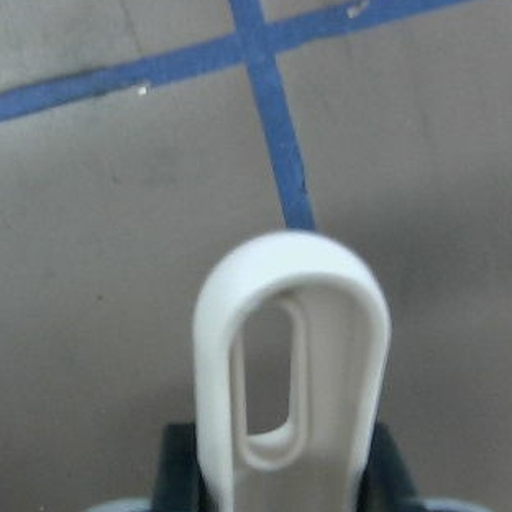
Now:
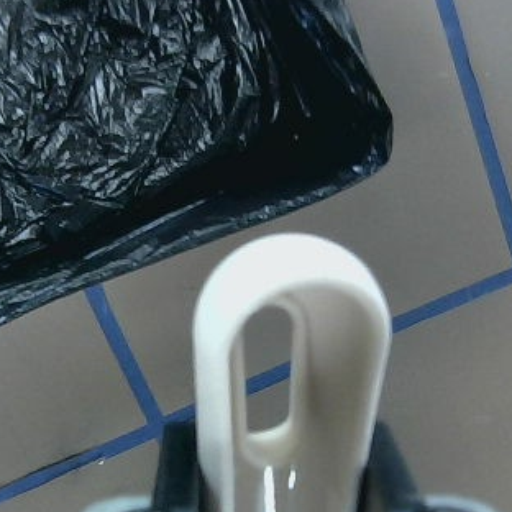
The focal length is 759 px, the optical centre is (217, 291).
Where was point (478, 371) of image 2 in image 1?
out of view
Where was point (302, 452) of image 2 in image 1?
moved
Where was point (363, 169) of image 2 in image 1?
out of view
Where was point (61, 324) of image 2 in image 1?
out of view
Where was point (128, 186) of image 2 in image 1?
out of view
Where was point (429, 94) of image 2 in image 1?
out of view
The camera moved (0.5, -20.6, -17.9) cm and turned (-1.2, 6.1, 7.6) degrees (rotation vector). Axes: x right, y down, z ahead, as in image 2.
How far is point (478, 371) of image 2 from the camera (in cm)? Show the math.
Same point in image 1: out of view, so can't triangulate
Depth by eye ≈ 49.1 cm
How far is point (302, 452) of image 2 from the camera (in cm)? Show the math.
Same point in image 1: it moved, so can't triangulate
Depth by eye ≈ 15.5 cm
